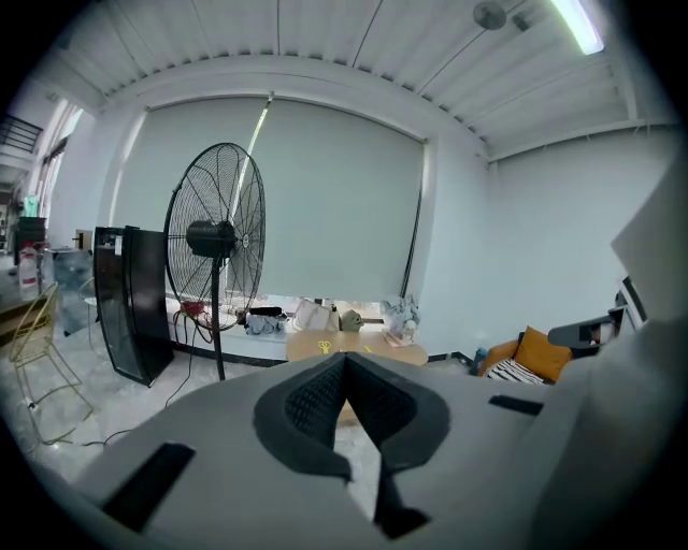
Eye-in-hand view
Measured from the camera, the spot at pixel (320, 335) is 1.13 m away.
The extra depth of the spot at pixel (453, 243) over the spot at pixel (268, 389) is 1.43 m.
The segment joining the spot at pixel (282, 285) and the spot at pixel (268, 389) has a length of 1.37 m.
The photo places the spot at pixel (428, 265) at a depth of 1.44 m.
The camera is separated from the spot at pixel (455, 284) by 1.58 m.
